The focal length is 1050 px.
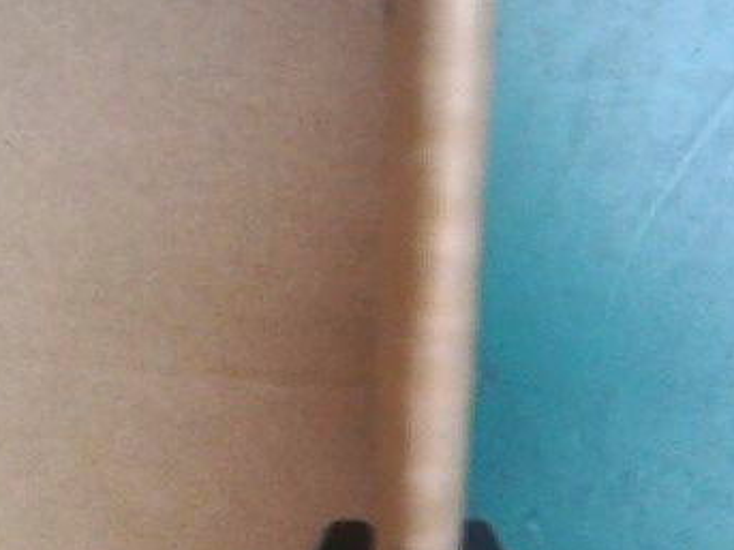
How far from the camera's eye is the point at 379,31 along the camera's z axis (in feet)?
0.520

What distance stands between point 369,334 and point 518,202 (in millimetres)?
31

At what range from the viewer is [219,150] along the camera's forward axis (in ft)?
0.536

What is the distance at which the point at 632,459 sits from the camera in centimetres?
17.1

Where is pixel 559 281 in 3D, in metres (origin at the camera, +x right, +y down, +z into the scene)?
(0.031, 0.001, 0.167)

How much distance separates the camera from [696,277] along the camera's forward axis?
6.49 inches

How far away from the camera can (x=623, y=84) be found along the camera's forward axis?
16.0 cm

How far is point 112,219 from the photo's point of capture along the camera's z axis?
167 mm

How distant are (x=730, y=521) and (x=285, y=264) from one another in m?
0.084

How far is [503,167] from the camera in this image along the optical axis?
0.165 metres

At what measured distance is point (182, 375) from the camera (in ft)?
0.558

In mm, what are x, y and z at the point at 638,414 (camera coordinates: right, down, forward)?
(44, 23, 170)

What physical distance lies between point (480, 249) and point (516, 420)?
2.9cm

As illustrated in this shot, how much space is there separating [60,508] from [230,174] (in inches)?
2.48

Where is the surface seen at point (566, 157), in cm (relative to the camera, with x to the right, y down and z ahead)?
(3.1, -1.8, 16.3)

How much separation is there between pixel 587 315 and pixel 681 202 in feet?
0.075

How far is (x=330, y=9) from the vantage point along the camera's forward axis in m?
0.159

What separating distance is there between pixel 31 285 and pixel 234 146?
0.131 feet
